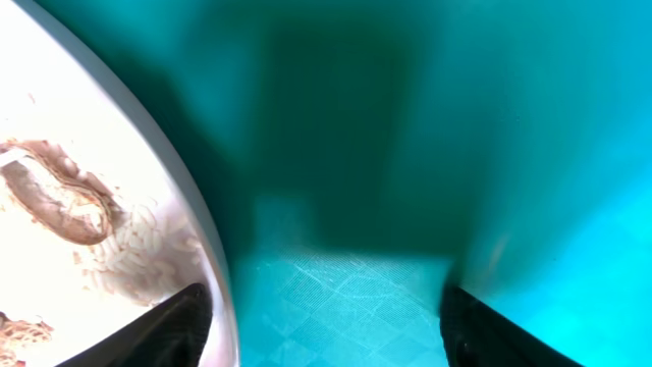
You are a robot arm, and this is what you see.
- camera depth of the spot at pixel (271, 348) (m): 0.108
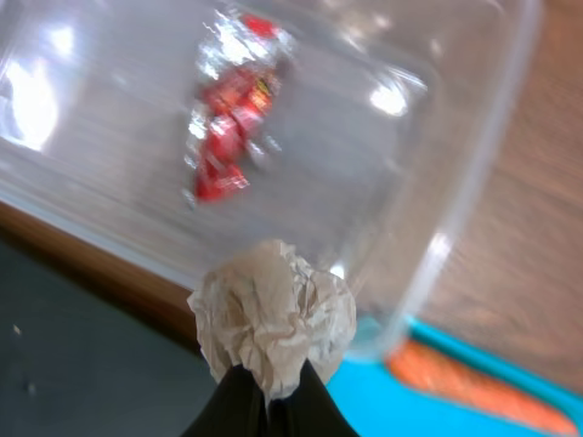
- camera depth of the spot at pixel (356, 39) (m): 0.280
